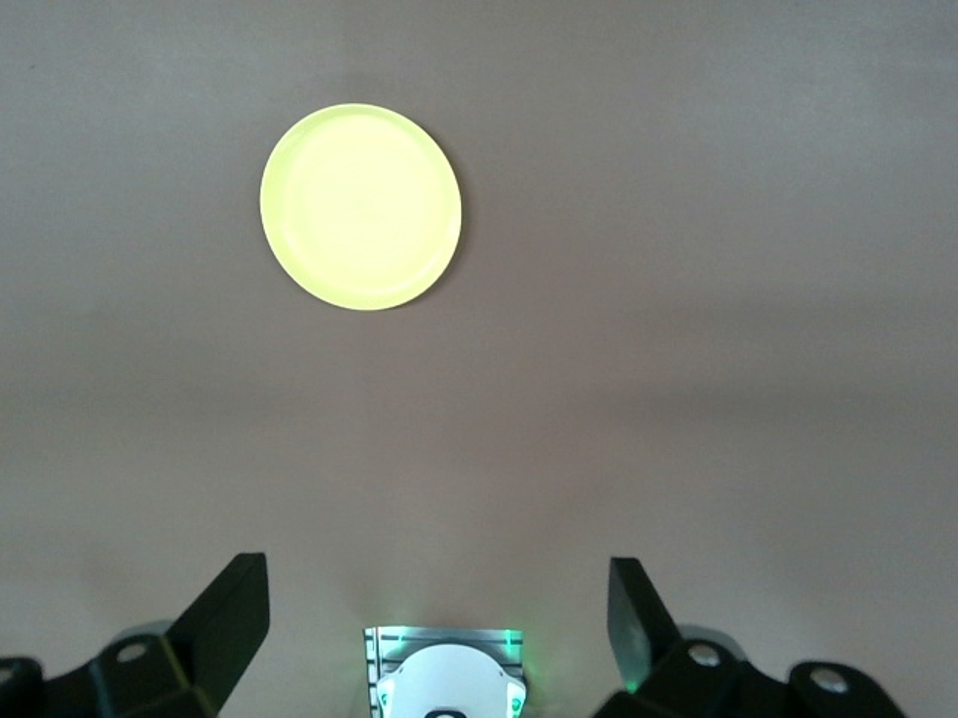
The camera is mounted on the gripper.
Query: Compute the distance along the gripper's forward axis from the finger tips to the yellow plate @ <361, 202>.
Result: approximately 0.404 m
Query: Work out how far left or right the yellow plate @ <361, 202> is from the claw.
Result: 0.100 m left
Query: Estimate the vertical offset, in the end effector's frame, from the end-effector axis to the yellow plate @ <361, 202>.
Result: 0.164 m up
